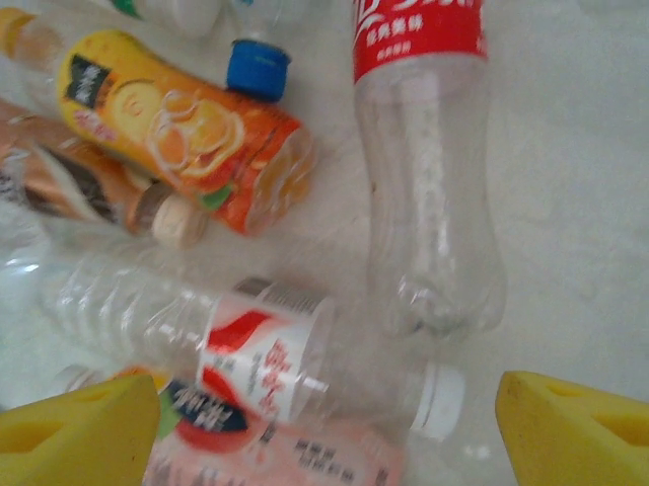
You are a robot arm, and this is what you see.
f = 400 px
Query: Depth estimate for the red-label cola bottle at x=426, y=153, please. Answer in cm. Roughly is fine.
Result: 16 cm.
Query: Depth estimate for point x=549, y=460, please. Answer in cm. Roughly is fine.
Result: 7 cm.
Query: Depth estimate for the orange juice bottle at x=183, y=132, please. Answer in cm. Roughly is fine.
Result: 18 cm.
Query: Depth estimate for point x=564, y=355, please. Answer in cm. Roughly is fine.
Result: 20 cm.
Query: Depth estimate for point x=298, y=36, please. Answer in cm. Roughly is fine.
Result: 23 cm.
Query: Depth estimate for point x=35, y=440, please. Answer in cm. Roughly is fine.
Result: 7 cm.
